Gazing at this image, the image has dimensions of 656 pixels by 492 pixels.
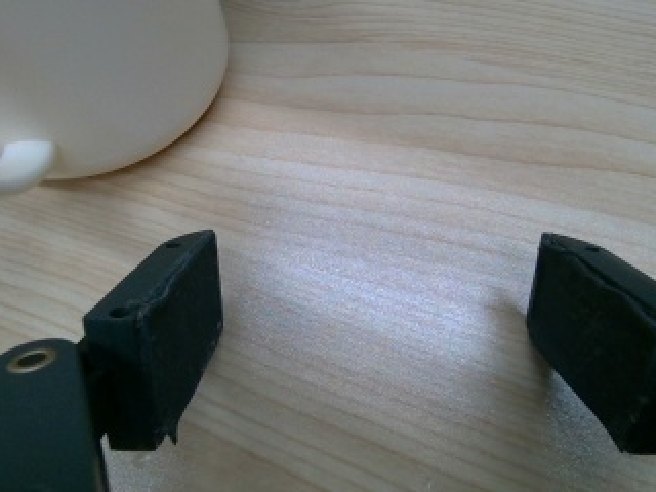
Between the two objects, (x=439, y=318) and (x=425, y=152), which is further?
(x=425, y=152)

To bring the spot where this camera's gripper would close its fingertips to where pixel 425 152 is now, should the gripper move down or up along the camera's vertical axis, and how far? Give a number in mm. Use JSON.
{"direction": "up", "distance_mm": 33}

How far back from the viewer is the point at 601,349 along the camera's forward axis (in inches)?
2.72

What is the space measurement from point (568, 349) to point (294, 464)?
0.189 feet

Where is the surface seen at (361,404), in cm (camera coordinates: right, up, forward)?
(0.7, -3.4, 9.6)

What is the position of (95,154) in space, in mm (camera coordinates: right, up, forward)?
(-58, 23, 111)

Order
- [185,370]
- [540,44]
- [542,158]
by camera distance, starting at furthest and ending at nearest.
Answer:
[540,44], [542,158], [185,370]

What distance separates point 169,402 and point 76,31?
0.248 feet

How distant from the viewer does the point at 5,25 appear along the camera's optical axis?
8.3 centimetres

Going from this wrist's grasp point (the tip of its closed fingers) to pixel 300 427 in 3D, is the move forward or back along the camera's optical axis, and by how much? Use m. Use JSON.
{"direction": "back", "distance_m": 0.018}

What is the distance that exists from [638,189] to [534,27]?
7.0 centimetres

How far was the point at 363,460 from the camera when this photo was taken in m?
0.091

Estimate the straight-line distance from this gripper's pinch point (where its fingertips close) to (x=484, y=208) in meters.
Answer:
0.035

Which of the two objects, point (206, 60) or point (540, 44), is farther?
point (540, 44)

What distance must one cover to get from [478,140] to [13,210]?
5.15 inches

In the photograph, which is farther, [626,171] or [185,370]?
[626,171]

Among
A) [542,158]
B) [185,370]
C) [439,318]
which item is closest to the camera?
[185,370]

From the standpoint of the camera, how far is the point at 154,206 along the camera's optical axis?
0.396 ft

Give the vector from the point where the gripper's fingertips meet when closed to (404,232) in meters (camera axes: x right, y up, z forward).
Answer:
(0.008, 0.010, 0.003)

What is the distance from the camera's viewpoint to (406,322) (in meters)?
0.104

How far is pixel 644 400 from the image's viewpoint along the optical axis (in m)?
0.061

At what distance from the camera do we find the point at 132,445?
0.066 metres

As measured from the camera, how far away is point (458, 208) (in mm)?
119

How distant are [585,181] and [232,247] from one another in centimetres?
9.8

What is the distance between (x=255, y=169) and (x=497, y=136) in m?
0.071

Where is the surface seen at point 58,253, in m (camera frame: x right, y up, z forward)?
(-0.069, -0.002, 0.115)

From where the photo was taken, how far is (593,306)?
71 mm
